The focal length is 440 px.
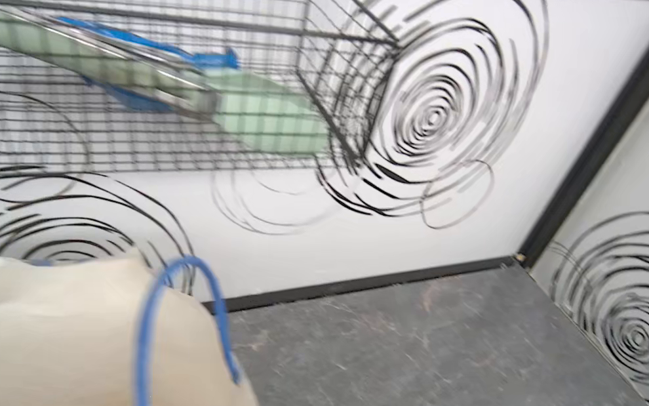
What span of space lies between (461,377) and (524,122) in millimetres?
345

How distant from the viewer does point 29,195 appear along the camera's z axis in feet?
1.494

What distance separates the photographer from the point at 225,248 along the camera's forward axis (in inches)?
23.21

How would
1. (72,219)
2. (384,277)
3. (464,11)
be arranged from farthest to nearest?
(384,277) → (464,11) → (72,219)

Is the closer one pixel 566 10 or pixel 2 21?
pixel 2 21

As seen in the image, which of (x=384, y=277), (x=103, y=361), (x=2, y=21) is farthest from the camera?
(x=384, y=277)

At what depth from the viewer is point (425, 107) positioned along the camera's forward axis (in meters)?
0.590

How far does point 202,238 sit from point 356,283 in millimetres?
258

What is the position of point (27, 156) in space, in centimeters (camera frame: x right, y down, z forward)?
(-30.2, -4.3, 43.7)

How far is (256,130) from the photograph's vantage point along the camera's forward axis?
0.965 feet

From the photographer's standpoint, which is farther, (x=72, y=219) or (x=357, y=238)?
(x=357, y=238)

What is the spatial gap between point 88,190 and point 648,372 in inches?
32.12

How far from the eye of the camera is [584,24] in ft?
1.992

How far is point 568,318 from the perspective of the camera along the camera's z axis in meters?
0.718

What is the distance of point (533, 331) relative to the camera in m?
0.677

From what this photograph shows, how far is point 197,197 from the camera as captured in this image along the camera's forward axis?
0.536 metres

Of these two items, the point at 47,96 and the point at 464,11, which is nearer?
the point at 47,96

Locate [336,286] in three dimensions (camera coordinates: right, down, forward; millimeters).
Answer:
(17, 126, 680)

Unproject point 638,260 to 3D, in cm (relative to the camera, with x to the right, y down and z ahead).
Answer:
(46.8, 8.6, 69.3)

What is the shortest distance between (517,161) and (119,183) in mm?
568

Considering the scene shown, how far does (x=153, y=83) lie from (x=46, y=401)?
0.873ft

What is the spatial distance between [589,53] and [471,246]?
30.1 cm

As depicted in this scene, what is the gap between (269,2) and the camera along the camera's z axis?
0.412m
